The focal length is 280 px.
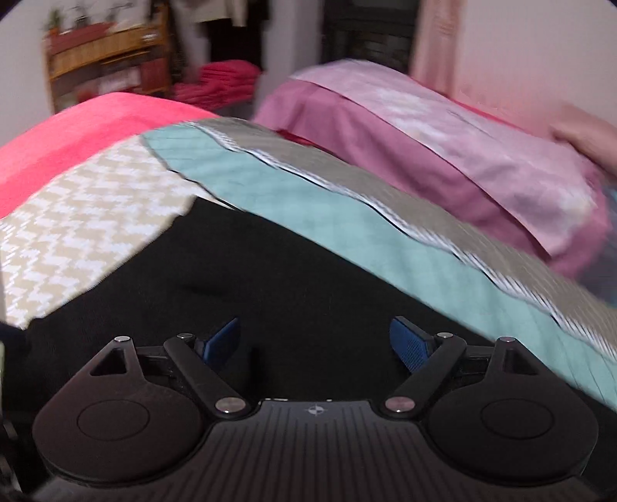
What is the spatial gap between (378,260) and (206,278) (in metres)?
0.145

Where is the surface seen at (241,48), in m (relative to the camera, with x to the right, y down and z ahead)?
(-0.500, -1.379, 1.569)

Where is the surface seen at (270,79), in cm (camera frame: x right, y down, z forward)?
(-31.7, -119.8, 175.1)

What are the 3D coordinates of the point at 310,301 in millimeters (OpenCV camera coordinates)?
(-4, 37, 212)

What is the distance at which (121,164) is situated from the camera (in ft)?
1.116

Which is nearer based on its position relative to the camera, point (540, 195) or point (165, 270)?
point (165, 270)

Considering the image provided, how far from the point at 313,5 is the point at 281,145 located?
1733 millimetres

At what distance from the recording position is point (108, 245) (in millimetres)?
254

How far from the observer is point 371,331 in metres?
0.197

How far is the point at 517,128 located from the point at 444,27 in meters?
0.591

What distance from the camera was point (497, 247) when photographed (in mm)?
268

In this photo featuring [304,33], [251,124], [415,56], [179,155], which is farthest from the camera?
[304,33]

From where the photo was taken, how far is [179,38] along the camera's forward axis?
4.142 ft

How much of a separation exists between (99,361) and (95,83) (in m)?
1.803

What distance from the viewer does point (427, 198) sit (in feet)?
2.329

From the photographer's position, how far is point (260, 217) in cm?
27.1

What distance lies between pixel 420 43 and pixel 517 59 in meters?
0.470

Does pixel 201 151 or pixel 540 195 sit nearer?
pixel 201 151

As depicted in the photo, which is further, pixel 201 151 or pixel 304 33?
pixel 304 33

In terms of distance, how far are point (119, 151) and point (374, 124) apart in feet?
2.044

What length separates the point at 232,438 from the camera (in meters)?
0.046

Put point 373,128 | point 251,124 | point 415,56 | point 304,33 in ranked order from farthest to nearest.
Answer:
point 304,33
point 415,56
point 373,128
point 251,124

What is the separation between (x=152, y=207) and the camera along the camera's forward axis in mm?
294
